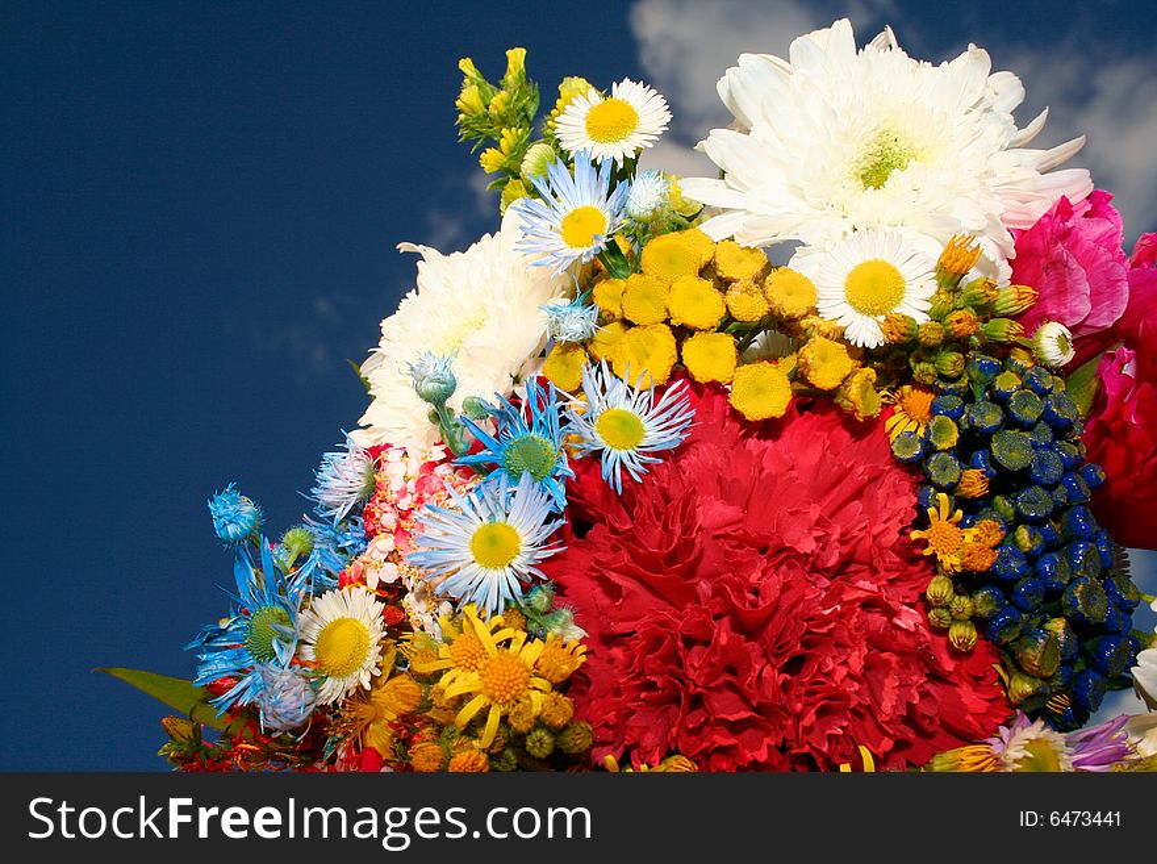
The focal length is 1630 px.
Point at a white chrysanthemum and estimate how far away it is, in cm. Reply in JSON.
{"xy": [877, 150], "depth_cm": 26.9}
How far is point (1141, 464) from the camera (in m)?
0.257
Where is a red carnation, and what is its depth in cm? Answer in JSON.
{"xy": [765, 604], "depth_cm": 23.5}
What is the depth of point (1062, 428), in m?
0.249
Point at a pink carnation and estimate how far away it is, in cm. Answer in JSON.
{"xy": [1074, 266], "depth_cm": 25.7}
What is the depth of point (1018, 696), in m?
0.247
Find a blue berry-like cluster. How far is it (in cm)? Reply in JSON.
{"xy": [1043, 534], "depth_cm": 24.4}
